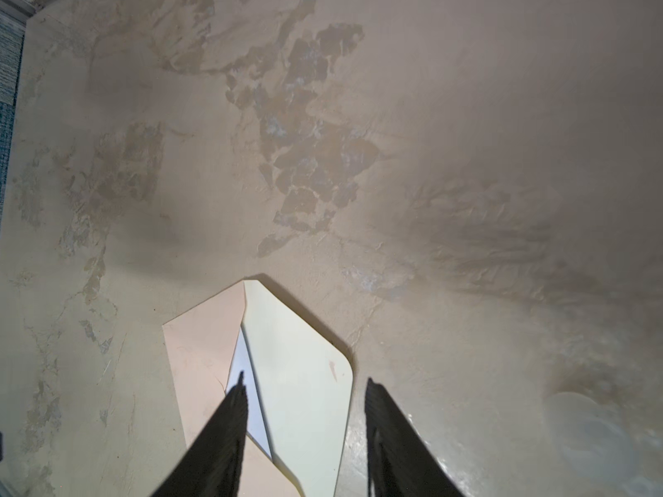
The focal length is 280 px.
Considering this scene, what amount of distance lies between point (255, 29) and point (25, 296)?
0.49 meters

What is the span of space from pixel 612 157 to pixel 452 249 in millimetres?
80

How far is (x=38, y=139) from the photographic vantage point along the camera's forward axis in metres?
0.40

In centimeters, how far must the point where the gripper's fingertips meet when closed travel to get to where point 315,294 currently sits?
10.8

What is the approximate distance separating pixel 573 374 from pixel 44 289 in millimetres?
564

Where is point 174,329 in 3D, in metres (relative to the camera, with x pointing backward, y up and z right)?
(-0.253, -0.072, -0.149)

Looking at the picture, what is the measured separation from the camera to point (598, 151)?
0.15 meters

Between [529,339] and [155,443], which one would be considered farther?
[155,443]

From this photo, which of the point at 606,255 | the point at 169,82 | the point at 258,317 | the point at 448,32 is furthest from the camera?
the point at 169,82

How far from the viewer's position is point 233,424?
0.248ft

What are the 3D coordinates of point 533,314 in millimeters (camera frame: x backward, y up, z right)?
(-154, -31, 103)

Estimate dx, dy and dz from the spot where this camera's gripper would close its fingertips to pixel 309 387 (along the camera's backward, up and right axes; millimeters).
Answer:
(-103, -42, -7)

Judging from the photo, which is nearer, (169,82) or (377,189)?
(377,189)

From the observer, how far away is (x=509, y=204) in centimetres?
16.0

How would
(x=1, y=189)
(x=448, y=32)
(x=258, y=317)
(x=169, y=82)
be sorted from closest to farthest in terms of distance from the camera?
(x=448, y=32) < (x=258, y=317) < (x=169, y=82) < (x=1, y=189)

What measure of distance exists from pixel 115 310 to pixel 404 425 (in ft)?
1.11

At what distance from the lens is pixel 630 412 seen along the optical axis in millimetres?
139

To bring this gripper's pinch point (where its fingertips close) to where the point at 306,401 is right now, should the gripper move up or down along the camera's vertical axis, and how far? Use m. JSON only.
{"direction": "down", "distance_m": 0.052}

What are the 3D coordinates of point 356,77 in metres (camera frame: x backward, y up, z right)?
(-0.198, 0.113, 0.016)

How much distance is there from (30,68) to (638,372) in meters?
0.78

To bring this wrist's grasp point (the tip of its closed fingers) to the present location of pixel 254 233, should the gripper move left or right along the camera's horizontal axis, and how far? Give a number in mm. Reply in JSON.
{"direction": "left", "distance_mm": 54}

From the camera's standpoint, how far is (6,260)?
416 millimetres

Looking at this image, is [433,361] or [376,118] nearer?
[433,361]

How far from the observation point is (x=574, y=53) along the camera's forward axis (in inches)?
6.05

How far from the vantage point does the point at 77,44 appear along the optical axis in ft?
1.19

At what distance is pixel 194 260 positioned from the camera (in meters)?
0.25

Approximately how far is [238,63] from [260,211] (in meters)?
0.13
